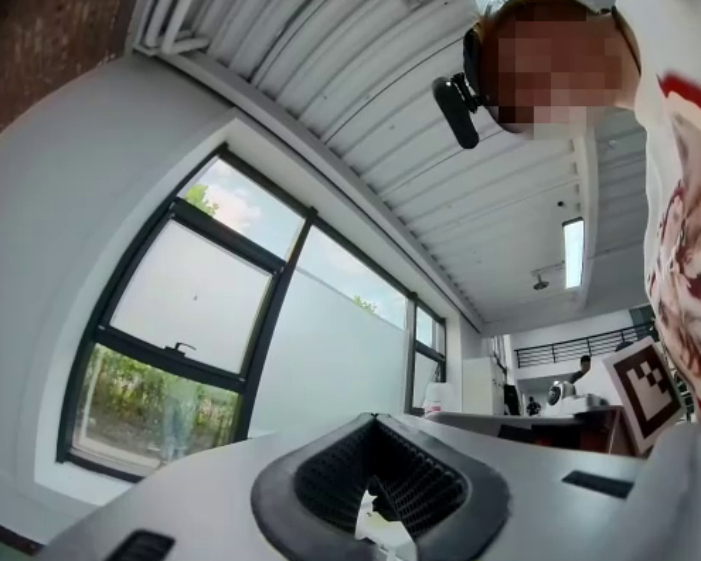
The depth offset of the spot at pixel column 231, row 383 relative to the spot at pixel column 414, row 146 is -2 feet.
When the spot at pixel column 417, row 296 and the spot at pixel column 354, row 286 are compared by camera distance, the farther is the spot at pixel column 417, row 296.
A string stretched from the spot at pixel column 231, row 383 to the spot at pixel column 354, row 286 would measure 5 feet.
